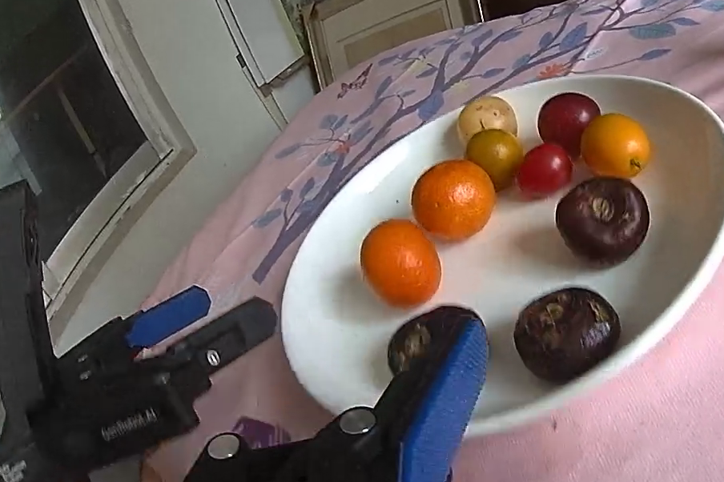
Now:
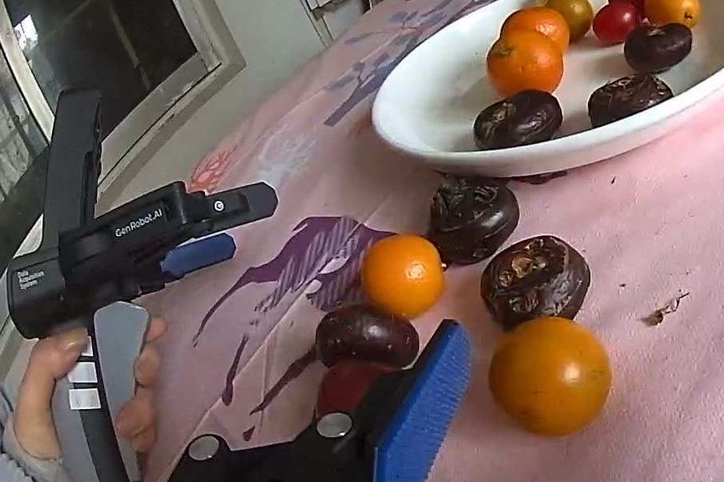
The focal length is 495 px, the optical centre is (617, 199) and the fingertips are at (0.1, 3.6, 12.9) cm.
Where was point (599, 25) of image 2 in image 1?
[528, 174]
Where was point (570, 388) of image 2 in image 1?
out of view
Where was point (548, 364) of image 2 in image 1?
out of view
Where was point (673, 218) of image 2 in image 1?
out of view
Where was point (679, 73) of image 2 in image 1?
[627, 268]
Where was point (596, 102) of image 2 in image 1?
[523, 343]
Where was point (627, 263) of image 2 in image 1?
out of view
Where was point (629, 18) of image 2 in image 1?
[563, 164]
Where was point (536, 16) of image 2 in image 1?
[453, 176]
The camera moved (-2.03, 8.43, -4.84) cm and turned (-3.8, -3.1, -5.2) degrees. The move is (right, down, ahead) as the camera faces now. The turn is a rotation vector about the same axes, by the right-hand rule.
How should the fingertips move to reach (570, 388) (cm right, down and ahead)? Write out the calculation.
Same point in image 1: out of view, so can't triangulate
Depth ≈ 13.2 cm
Right of the camera ≈ -1.3 cm
Down from the camera ≈ 5.3 cm
Offset = (right, down, depth) − fingertips = (-1.3, 5.3, 13.2) − (0.1, 3.6, 12.9) = (-1.4, 1.7, 0.3) cm
Between the fingers? maybe
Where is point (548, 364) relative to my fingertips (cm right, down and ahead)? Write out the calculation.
Same point in image 1: out of view, so can't triangulate
Depth ≈ 13.3 cm
Right of the camera ≈ -2.0 cm
Down from the camera ≈ 4.6 cm
Offset = (right, down, depth) − fingertips = (-2.0, 4.6, 13.3) − (0.1, 3.6, 12.9) = (-2.1, 1.0, 0.4) cm
Between the fingers? maybe
